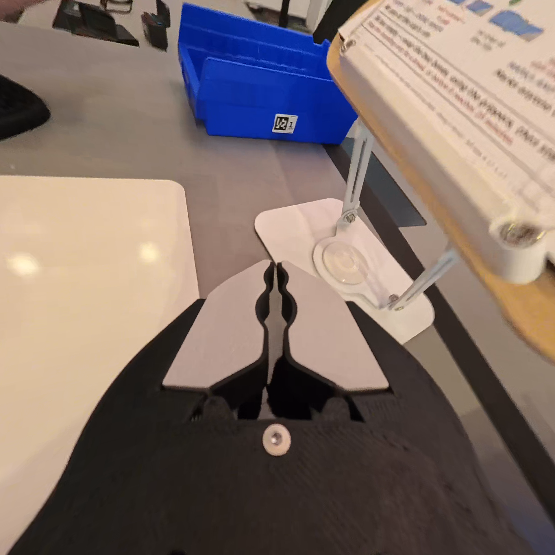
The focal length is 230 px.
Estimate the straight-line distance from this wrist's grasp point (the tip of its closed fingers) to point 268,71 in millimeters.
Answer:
326

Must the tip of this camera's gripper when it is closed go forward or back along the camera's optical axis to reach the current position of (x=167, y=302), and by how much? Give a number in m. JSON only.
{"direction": "forward", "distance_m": 0.078}

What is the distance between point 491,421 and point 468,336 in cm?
9.4

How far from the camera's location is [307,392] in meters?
0.071

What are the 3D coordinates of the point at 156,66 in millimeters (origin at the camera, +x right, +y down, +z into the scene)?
(-239, -416, 458)

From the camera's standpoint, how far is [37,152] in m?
0.278

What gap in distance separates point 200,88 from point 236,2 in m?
1.371

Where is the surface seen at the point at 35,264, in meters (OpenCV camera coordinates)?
(-0.219, -0.012, 0.211)

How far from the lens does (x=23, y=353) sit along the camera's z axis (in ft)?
0.577

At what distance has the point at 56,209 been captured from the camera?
0.244 metres

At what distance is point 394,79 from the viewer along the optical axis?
6.60 inches

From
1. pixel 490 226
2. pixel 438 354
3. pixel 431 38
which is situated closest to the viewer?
pixel 490 226

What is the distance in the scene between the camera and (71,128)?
0.312m

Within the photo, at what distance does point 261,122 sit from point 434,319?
39.4 centimetres

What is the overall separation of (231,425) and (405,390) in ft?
0.154

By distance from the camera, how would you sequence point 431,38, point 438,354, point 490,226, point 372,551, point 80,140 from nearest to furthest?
point 372,551 < point 490,226 < point 431,38 < point 438,354 < point 80,140

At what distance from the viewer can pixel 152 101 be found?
0.394 meters

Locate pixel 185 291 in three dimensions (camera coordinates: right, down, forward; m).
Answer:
(-0.092, 0.014, 0.234)

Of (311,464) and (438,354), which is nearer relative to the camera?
(311,464)

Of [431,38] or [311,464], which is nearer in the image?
[311,464]

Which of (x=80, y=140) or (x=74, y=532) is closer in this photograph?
(x=74, y=532)

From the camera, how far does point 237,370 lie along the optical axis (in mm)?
68

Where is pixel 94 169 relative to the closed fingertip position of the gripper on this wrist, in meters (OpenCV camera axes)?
(-0.224, -0.124, 0.141)

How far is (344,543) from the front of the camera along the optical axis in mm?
38

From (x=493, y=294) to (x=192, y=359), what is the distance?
0.450ft

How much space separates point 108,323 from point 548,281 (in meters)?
0.284

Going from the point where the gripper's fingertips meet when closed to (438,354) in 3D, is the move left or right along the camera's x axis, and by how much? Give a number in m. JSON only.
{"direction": "right", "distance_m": 0.188}
